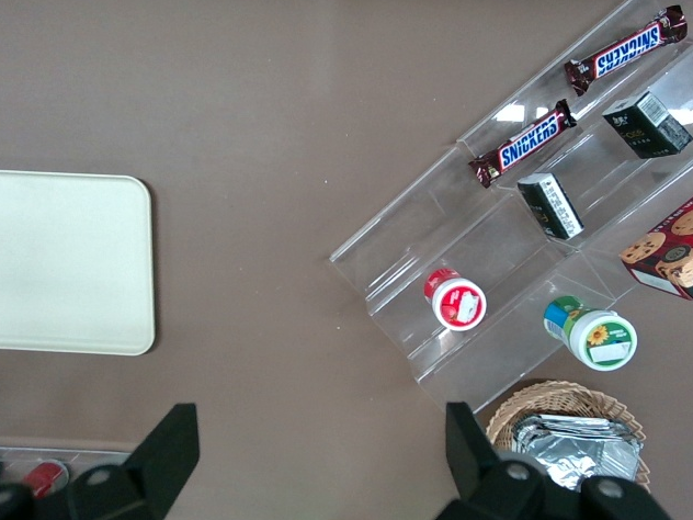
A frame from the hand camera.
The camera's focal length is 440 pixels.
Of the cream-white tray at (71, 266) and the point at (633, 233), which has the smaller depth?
the point at (633, 233)

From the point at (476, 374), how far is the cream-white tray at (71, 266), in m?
0.582 m

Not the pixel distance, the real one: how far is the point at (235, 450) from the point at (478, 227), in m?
0.493 m

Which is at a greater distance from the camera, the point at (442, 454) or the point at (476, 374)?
the point at (442, 454)

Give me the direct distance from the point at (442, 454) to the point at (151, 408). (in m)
0.446 m

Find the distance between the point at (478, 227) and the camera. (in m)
0.592 m

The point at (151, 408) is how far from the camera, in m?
0.673 m

